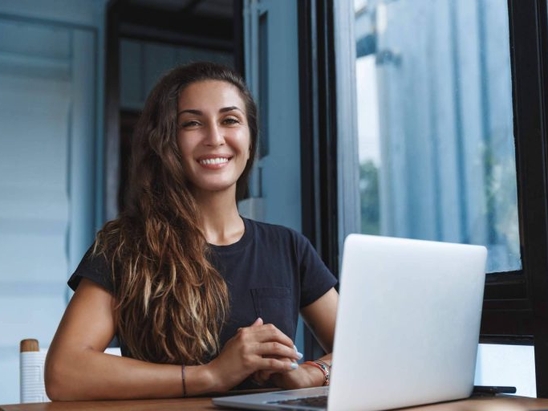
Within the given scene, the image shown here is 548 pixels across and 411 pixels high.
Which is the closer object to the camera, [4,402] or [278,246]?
[278,246]

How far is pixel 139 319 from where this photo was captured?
1.59 metres

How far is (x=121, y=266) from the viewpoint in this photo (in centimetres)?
161

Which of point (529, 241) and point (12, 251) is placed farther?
point (12, 251)

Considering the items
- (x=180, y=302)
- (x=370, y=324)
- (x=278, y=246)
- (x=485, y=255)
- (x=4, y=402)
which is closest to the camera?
(x=370, y=324)

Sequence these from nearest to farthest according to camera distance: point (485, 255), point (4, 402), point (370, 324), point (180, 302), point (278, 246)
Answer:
point (370, 324) < point (485, 255) < point (180, 302) < point (278, 246) < point (4, 402)

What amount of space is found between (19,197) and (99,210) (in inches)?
16.8

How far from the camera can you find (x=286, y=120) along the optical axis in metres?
2.55

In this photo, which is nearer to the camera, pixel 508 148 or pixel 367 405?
pixel 367 405

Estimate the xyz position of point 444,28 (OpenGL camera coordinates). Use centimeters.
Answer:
(47, 49, -201)

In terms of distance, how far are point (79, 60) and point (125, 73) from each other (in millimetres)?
836

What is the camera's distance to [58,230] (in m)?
4.04

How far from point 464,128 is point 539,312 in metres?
0.55

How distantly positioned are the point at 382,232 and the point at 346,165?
267 millimetres

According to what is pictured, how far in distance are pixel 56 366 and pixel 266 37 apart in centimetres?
161

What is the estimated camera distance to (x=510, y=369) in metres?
1.75

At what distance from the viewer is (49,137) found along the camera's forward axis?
161 inches

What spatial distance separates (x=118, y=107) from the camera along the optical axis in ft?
13.7

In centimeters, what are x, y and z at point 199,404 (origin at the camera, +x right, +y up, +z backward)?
(-13, -35, -128)

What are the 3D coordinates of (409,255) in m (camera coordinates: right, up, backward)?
(0.21, -0.08, -1.12)

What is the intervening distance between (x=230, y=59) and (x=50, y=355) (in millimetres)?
3977

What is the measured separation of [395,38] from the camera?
2198 mm

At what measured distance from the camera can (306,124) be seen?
2403mm
